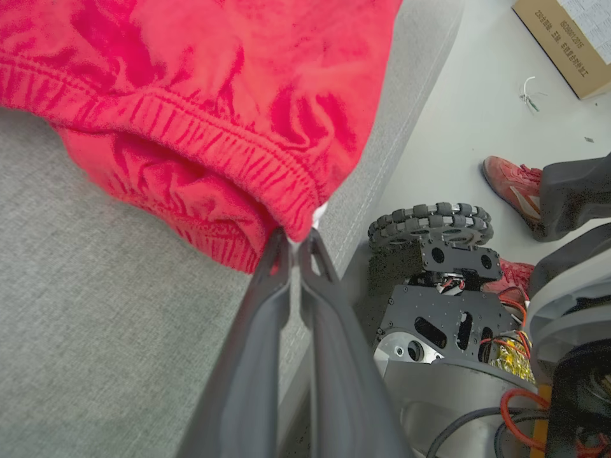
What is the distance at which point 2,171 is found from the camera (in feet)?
0.37

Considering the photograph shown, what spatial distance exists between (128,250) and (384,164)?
17.6 cm

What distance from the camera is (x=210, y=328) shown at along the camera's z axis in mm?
142

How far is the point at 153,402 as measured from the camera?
0.408ft

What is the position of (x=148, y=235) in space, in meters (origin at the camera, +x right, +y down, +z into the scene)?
(-0.071, 0.003, 0.136)

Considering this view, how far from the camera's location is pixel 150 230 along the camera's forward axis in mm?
136

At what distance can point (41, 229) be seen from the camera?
0.379ft

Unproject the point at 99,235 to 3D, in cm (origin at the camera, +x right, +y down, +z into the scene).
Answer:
(-8.8, 0.3, 12.6)

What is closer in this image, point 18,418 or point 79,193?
point 18,418

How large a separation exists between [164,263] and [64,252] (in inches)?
1.54

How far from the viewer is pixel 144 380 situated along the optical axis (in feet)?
0.41

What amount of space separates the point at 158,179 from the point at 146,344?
0.231 feet

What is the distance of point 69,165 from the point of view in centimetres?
12.5

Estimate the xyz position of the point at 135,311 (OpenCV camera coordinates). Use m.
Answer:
(-0.072, 0.035, 0.127)

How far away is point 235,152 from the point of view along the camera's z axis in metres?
0.10

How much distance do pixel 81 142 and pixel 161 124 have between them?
0.03 metres

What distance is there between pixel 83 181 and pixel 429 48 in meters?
0.33

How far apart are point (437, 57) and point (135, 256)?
334mm

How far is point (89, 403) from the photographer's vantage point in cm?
11.3

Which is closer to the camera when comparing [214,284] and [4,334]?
[4,334]
